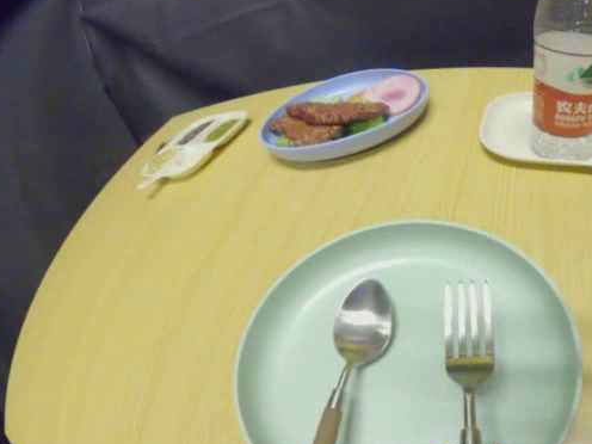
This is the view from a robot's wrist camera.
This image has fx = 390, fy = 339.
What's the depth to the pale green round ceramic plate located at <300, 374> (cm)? Looks like 23.3cm.
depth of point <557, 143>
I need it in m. The depth is 0.271m.
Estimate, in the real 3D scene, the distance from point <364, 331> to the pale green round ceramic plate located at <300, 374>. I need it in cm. 5.5cm or so.
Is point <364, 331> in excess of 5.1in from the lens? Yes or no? yes
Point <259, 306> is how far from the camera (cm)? About 26.0cm from the camera.
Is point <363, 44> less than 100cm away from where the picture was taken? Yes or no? yes
